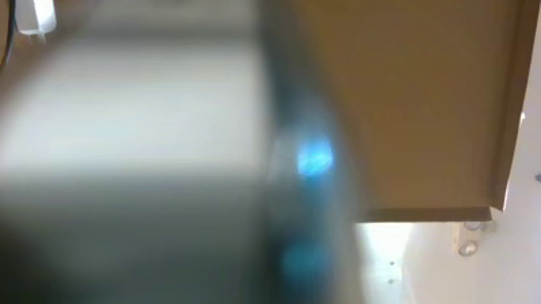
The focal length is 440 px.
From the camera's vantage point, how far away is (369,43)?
90.3cm

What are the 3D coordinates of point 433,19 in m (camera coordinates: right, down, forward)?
(0.311, -0.254, 0.896)

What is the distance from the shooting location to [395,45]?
90.7 cm

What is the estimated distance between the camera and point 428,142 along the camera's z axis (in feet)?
3.158

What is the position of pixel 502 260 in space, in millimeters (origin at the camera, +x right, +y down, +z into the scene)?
(1447, 683, 2856)

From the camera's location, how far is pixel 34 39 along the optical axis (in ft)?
1.588

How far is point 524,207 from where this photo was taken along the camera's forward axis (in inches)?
108.10

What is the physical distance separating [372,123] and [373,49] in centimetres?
15.0

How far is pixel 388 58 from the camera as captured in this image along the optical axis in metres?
0.913

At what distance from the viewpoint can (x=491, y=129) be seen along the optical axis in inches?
37.57

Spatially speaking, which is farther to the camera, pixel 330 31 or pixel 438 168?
pixel 438 168

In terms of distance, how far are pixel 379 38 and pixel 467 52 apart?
17.7 centimetres

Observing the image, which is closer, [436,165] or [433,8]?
[433,8]

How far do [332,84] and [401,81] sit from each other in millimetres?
139

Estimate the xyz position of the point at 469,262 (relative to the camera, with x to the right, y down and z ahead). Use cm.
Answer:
(125.8, 70.8, 287.1)

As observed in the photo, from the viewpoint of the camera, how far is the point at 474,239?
2.826 metres

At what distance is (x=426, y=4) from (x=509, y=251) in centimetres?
244.7

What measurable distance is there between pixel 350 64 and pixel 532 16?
1.122 ft

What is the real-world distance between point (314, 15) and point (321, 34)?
3.8cm

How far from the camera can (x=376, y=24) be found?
0.893m
